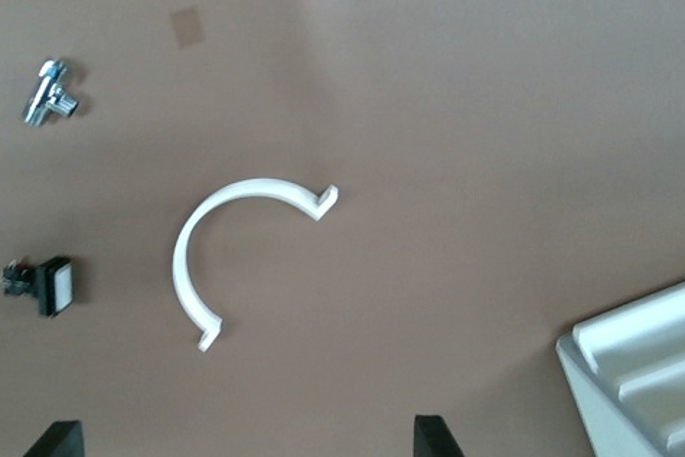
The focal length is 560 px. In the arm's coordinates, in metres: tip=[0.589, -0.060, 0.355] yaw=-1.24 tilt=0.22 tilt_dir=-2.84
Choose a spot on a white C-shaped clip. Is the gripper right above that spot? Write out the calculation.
White C-shaped clip: pixel (284, 191)
Spot straight below the gripper: (277, 166)
Offset right in the picture ≈ 0.007 m
Offset up in the picture ≈ -0.022 m
Picture right, in the arm's axes = (cos(yaw), sin(yaw)) = (cos(-1.24), sin(-1.24)) = (0.325, -0.946)
Picture up, in the arm's axes = (-sin(yaw), cos(yaw)) = (0.946, 0.325)
Move = offset right × picture right + offset up × picture up = 0.007 × (0.325, -0.946) + (-0.022) × (0.946, 0.325) = (-0.019, -0.014) m
New position = tip + move = (0.589, -0.060) + (-0.019, -0.014) = (0.570, -0.074) m
Distance to move = √((-0.019)² + (-0.014)²) = 0.024 m
Lined up (within 0.02 m)? 0.024 ≥ 0.02, so no
